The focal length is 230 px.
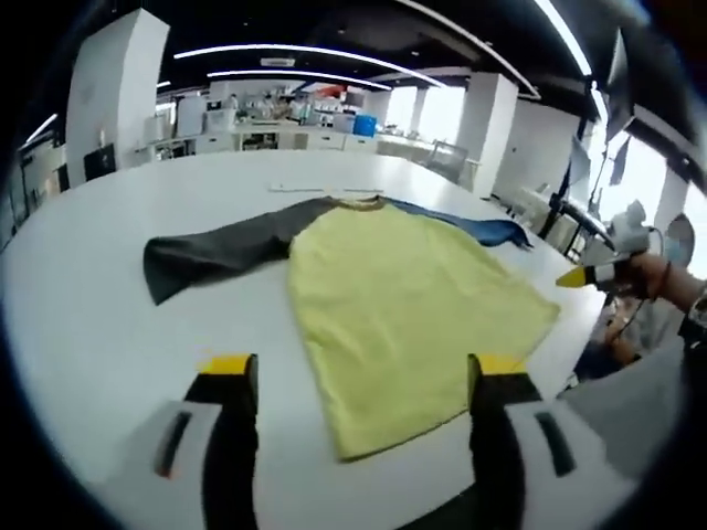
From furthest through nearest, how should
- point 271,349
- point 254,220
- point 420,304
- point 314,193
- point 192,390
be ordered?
1. point 314,193
2. point 254,220
3. point 420,304
4. point 271,349
5. point 192,390

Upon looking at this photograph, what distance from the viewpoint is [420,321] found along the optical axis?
235 millimetres

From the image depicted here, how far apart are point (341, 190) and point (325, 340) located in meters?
0.428

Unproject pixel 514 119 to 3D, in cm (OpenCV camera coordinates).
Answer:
(324.7, -302.4, 350.5)

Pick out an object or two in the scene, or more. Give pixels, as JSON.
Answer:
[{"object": "white table", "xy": [98, 332]}]

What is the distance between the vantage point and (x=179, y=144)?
3.081 meters

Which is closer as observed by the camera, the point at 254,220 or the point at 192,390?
the point at 192,390

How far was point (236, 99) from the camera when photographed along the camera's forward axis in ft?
14.187

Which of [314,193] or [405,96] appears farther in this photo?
[405,96]

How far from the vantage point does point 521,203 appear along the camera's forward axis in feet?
8.400

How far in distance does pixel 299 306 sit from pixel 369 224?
22.3cm

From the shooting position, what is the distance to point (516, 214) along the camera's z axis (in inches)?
104.53

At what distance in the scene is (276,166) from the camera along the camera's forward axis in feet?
2.254

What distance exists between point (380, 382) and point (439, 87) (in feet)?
20.553

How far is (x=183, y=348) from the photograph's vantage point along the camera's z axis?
15.2cm

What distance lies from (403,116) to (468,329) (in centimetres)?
664.4

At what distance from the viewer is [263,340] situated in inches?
7.31

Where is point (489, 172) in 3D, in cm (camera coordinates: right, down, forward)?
(248.2, -172.3, 381.8)
